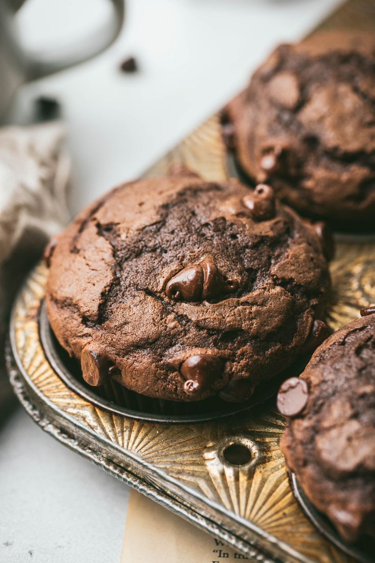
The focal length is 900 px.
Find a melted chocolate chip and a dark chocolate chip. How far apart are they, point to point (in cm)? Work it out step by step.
Melted chocolate chip: at (199, 283), depth ~ 24.8 cm
Dark chocolate chip: at (325, 239), depth ~ 28.1 cm
Offset across the image ~ 4.2 cm
Depth offset = 28.1 - 24.8 = 3.3 cm
Distance = sqrt(offset across the image**2 + depth offset**2) = sqrt(4.2**2 + 3.3**2) = 5.3 cm
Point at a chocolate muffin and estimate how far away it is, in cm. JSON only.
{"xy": [188, 289], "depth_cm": 24.8}
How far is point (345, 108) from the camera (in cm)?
30.2
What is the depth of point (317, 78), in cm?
31.3
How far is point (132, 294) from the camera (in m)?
0.256
